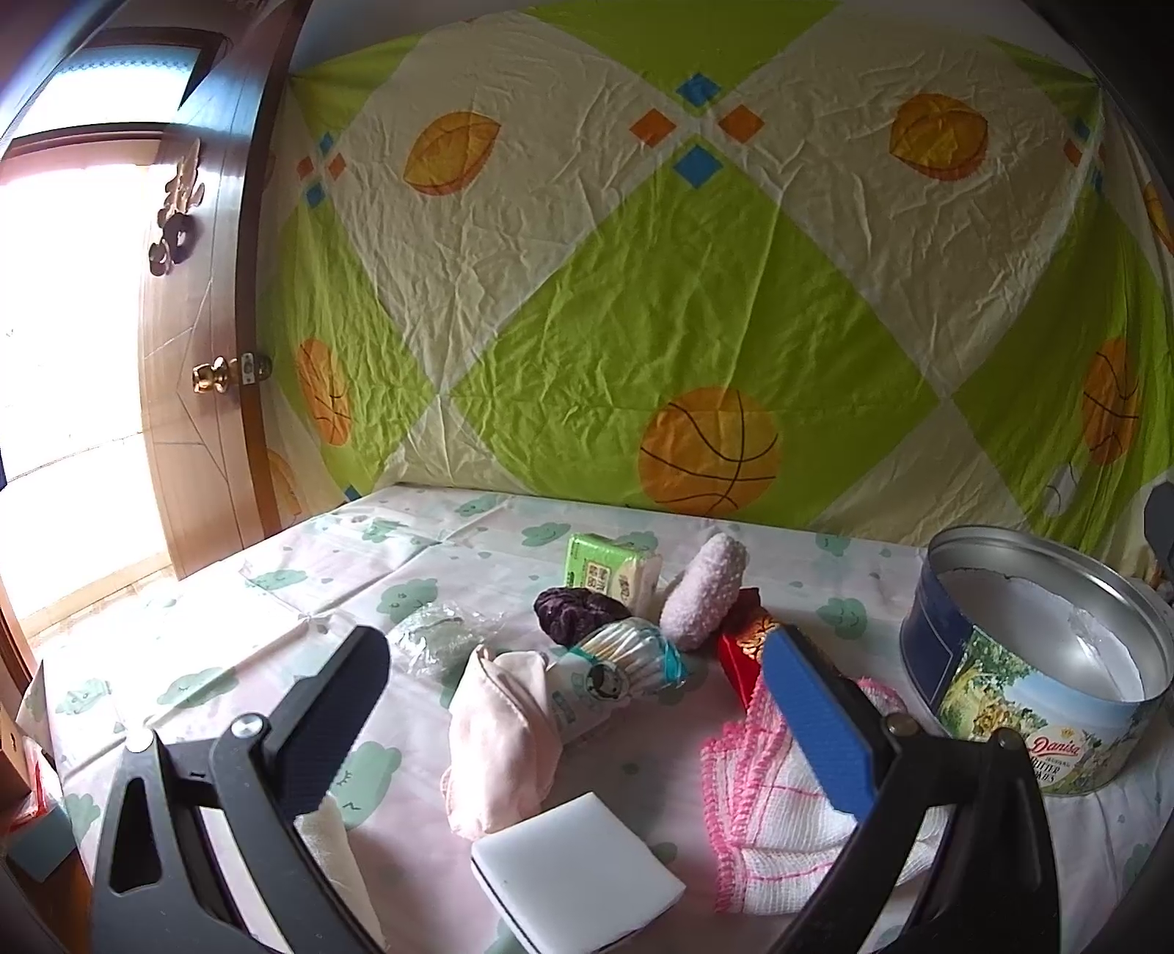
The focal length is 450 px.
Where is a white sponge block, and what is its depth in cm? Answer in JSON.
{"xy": [577, 874], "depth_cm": 11.2}
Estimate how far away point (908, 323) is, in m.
0.314
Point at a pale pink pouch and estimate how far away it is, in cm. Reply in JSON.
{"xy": [500, 742], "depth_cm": 16.9}
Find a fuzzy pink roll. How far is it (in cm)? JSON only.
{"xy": [705, 591], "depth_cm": 25.0}
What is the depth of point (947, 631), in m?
0.185
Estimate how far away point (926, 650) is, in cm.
20.5
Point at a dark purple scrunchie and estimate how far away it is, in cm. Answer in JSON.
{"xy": [577, 613], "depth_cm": 26.7}
